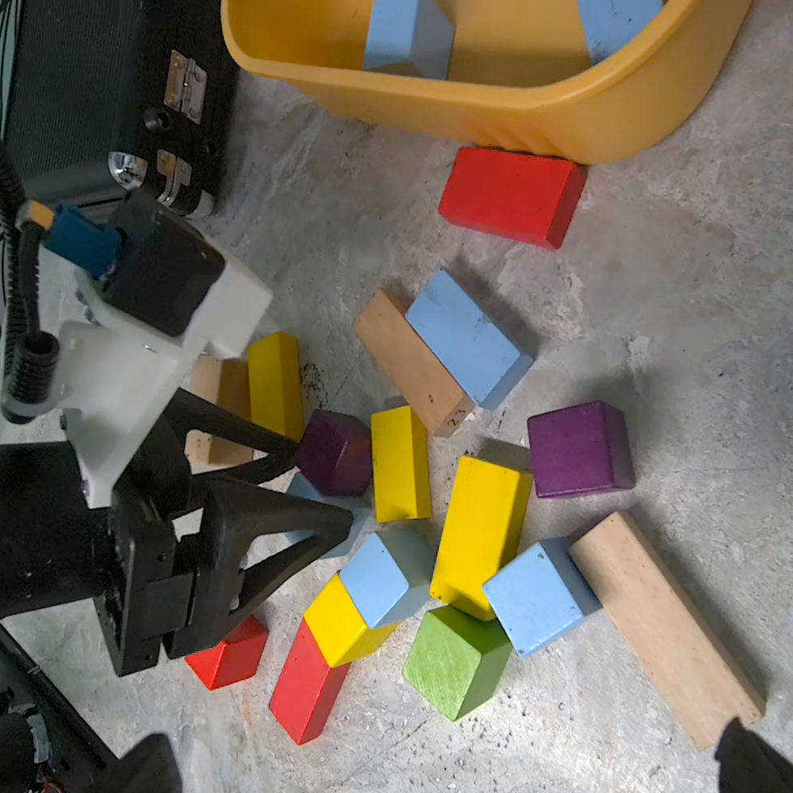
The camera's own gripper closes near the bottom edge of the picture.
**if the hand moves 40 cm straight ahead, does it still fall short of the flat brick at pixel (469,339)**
nope

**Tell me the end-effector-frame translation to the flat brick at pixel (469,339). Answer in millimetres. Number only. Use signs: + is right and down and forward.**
(13, -22, 173)

